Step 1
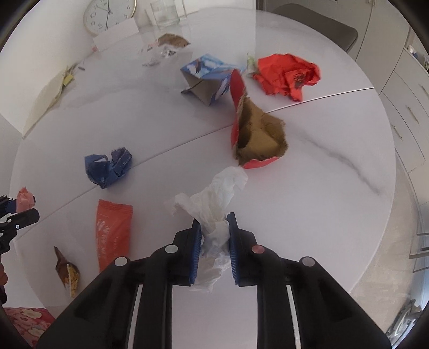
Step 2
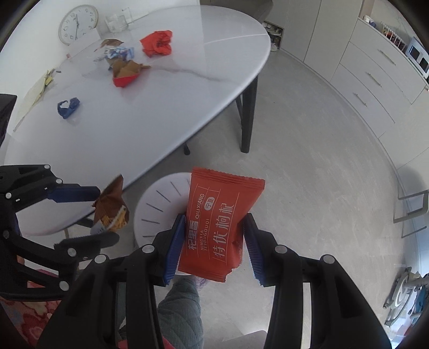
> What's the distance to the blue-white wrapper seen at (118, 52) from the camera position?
225 mm
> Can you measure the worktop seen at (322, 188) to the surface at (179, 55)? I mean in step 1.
336 mm
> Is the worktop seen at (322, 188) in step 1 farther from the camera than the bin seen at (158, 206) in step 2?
No
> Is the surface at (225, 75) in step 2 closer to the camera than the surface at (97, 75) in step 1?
Yes
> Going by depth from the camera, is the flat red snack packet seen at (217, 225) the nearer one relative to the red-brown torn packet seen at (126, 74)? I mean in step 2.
Yes
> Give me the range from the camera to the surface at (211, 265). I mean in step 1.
106 mm
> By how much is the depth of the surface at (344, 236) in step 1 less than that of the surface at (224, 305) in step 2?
559 mm
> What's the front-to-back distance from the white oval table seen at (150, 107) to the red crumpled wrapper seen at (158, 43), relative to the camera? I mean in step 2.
47 mm
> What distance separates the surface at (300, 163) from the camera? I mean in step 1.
152 mm
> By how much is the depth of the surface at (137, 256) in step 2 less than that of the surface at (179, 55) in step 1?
203 mm
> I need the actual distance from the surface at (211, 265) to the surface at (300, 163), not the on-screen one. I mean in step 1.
126 mm
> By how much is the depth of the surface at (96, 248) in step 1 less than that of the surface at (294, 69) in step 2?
1191 mm
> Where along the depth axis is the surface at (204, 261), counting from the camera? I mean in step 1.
107 mm
